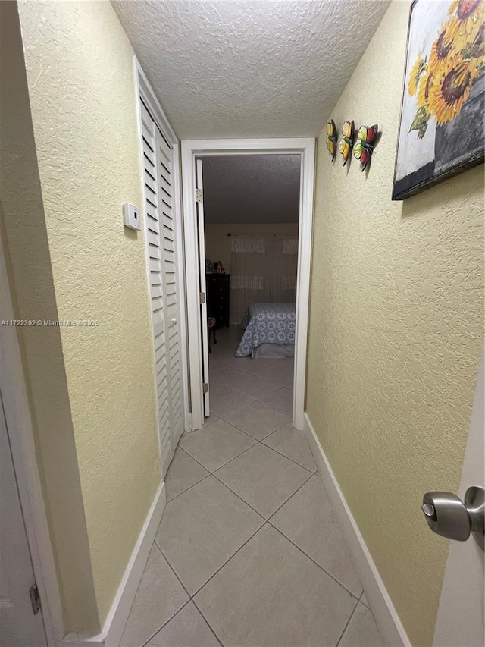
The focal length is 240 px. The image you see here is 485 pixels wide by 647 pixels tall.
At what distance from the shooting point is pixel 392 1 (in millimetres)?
812

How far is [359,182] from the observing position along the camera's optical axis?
1.05 m

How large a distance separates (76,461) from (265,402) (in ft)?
6.24

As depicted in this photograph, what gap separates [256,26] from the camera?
0.88 metres

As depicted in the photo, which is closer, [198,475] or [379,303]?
[379,303]

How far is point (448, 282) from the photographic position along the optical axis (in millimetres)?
596

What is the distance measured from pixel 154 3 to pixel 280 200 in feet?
9.83

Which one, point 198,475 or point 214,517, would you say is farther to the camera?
point 198,475

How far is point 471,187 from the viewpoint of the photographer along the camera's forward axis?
533mm

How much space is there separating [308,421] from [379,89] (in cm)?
183

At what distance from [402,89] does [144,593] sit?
1969mm

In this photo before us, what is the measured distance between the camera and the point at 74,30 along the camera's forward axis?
0.64 meters

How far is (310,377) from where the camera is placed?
1799mm

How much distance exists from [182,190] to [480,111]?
5.12 feet

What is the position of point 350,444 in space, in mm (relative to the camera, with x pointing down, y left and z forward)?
(554, -493, 1117)

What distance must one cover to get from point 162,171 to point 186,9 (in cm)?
67

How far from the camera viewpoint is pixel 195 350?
1845mm

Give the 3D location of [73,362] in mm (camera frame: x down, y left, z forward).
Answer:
(104, 445, 645)

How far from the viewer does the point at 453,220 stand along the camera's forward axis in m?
0.58

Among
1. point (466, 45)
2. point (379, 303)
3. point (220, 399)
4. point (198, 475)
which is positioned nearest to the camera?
point (466, 45)

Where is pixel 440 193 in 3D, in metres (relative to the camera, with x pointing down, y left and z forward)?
(-0.33, -0.50, 0.62)

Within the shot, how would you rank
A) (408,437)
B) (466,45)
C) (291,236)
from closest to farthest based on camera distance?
1. (466,45)
2. (408,437)
3. (291,236)

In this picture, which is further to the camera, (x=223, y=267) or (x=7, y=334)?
(x=223, y=267)
